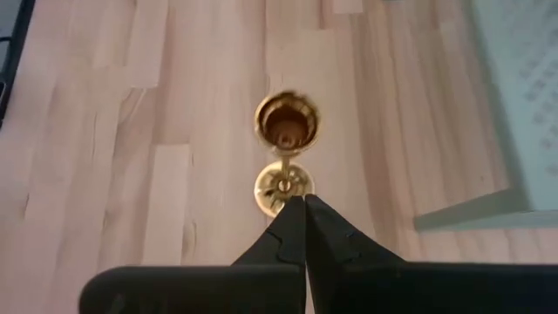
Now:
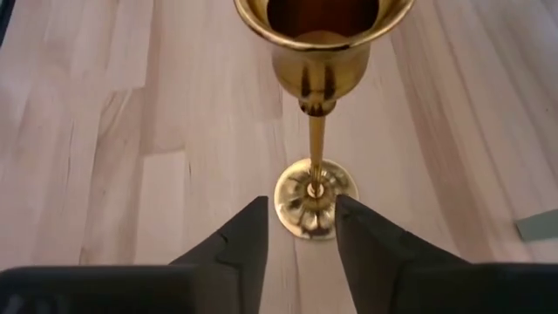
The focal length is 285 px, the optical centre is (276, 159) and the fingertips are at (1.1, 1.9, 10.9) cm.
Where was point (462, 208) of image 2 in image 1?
[383, 205]
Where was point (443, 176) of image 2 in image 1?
[374, 183]
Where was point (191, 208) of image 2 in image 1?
[192, 190]
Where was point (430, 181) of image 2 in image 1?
[365, 185]
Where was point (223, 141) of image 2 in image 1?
[220, 140]
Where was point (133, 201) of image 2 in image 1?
[146, 180]
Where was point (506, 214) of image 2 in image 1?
[410, 211]
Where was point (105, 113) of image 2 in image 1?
[123, 106]
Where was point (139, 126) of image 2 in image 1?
[153, 120]
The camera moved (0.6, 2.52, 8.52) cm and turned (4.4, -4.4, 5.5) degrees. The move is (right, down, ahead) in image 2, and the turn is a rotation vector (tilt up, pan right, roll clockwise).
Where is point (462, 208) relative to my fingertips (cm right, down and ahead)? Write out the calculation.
Same point in image 1: (383, 205)
Lens distortion: small
Corrected for the turn = (383, 205) rotated by (-4.4, 4.4, -5.5) degrees = (416, 218)
Shift in x = 416 - 462 = -46 px
Pixels from centre = 416 - 276 = 140 px
Depth = (focal length * move right - pixels from centre * move ahead) / shift = (285 * 0.6 - 140 * 8.52) / (-46) = (171 - 1192.8) / (-46) = -1021.8 / (-46) = 22.2 cm
Right of the camera: about 14.7 cm
Down from the camera: about 3.8 cm
Offset = (right, down, depth) - fingertips = (14.7, 3.8, 22.2) - (1.1, 1.9, 10.9) = (13.6, 1.9, 11.3) cm
Between the fingers? no
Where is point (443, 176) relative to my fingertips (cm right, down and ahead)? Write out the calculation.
Same point in image 1: (374, 183)
Lens distortion: small
Corrected for the turn = (374, 183) rotated by (-4.4, 4.4, -5.5) degrees = (403, 195)
Shift in x = 403 - 443 = -40 px
Pixels from centre = 403 - 276 = 127 px
Depth = (focal length * move right - pixels from centre * move ahead) / shift = (285 * 0.6 - 127 * 8.52) / (-40) = (171 - 1082.04) / (-40) = -911.04 / (-40) = 22.8 cm
Right of the camera = (x - centre x) * depth / focal length = (443 - 276) * 22.8 / 285 = 13.4 cm
Down from the camera = (y - centre y) * depth / focal length = (176 - 159) * 22.8 / 285 = 1.4 cm
Offset = (right, down, depth) - fingertips = (13.4, 1.4, 22.8) - (1.1, 1.9, 10.9) = (12.3, -0.5, 11.9) cm
Between the fingers? no
